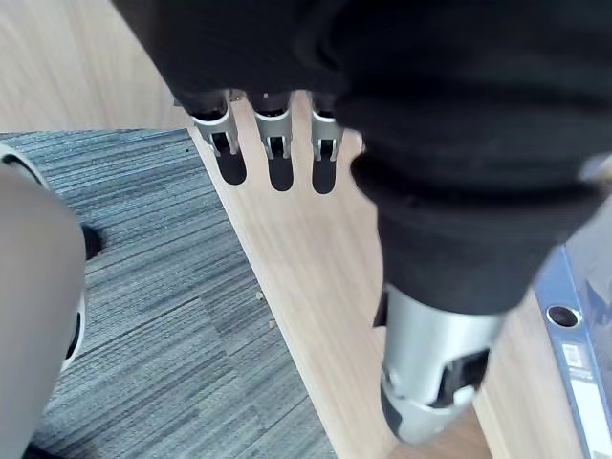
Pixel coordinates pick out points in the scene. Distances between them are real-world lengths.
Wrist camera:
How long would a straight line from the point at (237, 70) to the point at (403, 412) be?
90 millimeters
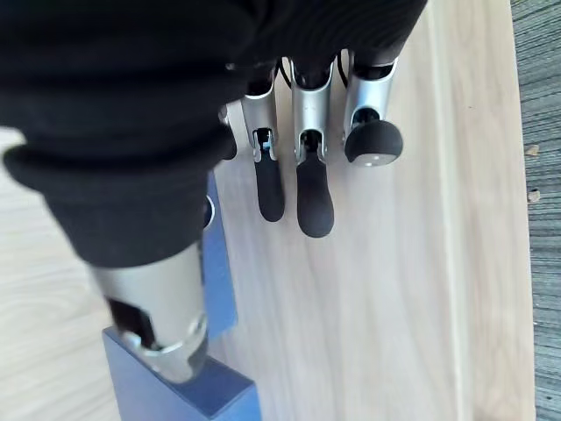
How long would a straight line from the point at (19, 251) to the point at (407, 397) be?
347 millimeters
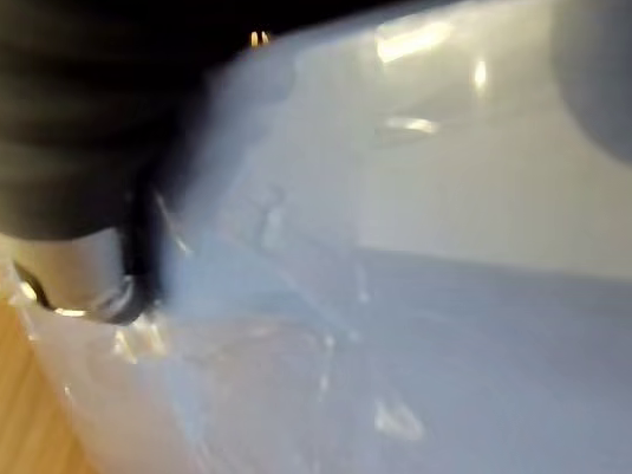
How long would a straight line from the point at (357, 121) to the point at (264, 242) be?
32 millimeters
